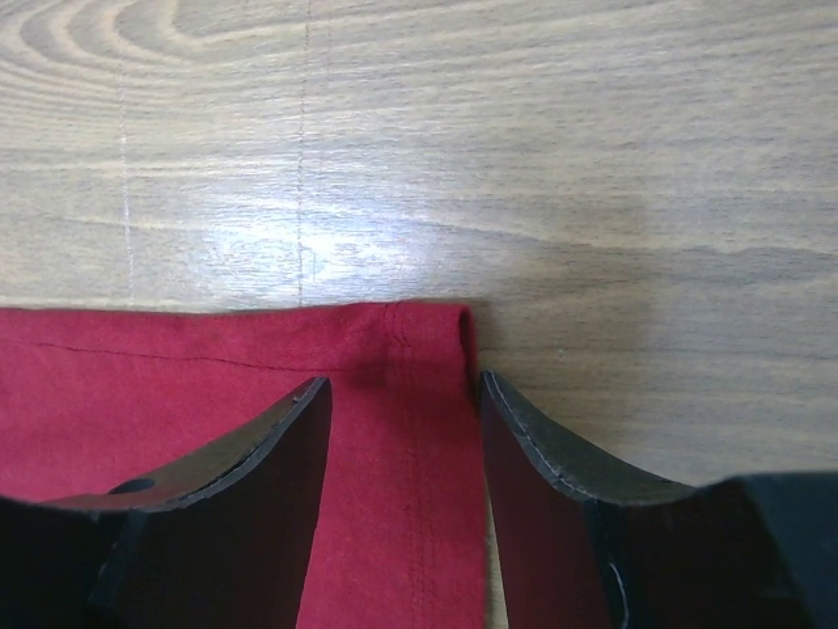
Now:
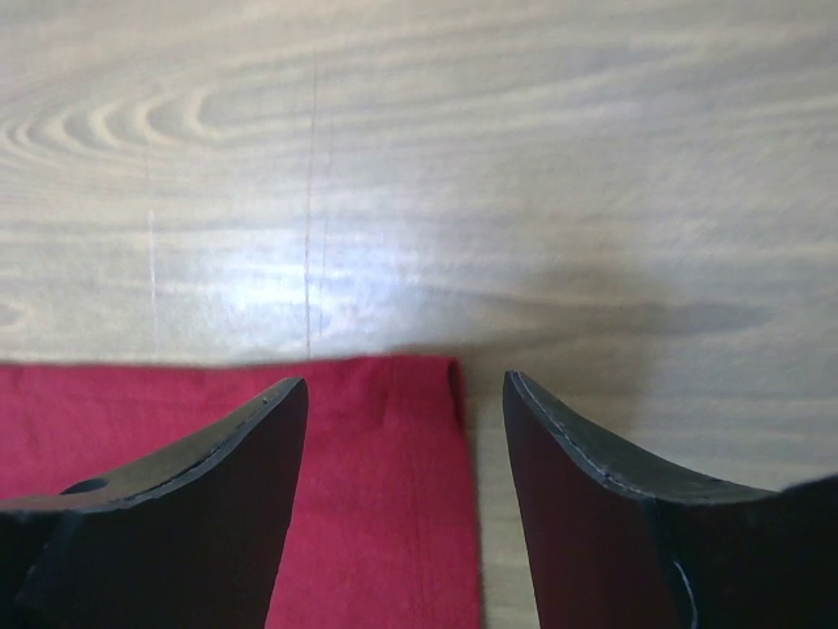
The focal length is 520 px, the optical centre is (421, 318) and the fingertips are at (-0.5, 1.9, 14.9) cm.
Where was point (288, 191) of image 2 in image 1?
[278, 113]
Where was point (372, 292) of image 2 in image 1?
[373, 231]
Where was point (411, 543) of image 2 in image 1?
[412, 511]
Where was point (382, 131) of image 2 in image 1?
[387, 41]
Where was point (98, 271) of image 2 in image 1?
[66, 205]
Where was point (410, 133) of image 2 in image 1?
[420, 42]
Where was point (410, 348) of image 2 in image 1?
[415, 294]
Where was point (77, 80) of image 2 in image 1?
out of view
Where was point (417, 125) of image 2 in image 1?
[428, 32]
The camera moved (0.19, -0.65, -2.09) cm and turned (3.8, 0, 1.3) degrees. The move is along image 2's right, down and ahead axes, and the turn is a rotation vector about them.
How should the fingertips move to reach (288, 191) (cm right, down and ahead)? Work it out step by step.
Same point in image 1: (278, 113)
Lens distortion: small
Corrected for the turn = (278, 113) rotated by (-3.8, 0, -1.3) degrees = (277, 155)
Shift in y = 155 - 191 = -36 px
Pixels from centre = 155 - 318 = -163 px
Depth = (focal length * move down - pixels from centre * move ahead) / shift = (520 * (-0.65) - (-163) * (-2.09)) / (-36) = (-338 - 340.67) / (-36) = -678.67 / (-36) = 18.9 cm
Right of the camera = (x - centre x) * depth / focal length = (288 - 421) * 18.9 / 520 = -4.8 cm
Down from the camera = (y - centre y) * depth / focal length = (191 - 318) * 18.9 / 520 = -4.6 cm
From the fingertips = (right, down, depth) - fingertips = (-4.8, -4.6, 18.9) - (-0.5, 1.9, 14.9) = (-4.3, -6.5, 4.0) cm
Would closing now pinch that exact spot? no
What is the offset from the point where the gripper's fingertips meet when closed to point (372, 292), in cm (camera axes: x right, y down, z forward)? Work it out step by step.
Same point in image 1: (373, 231)
Lens distortion: small
Corrected for the turn = (373, 231) rotated by (-3.8, 0, -1.3) degrees = (372, 267)
Shift in y = 267 - 292 = -25 px
Pixels from centre = 267 - 318 = -51 px
Depth = (focal length * move down - pixels from centre * move ahead) / shift = (520 * (-0.65) - (-51) * (-2.09)) / (-25) = (-338 - 106.59) / (-25) = -444.59 / (-25) = 17.8 cm
Right of the camera = (x - centre x) * depth / focal length = (372 - 421) * 17.8 / 520 = -1.7 cm
Down from the camera = (y - centre y) * depth / focal length = (292 - 318) * 17.8 / 520 = -0.9 cm
From the fingertips = (right, down, depth) - fingertips = (-1.7, -0.9, 17.8) - (-0.5, 1.9, 14.9) = (-1.2, -2.8, 2.9) cm
Would closing now pinch that exact spot? no
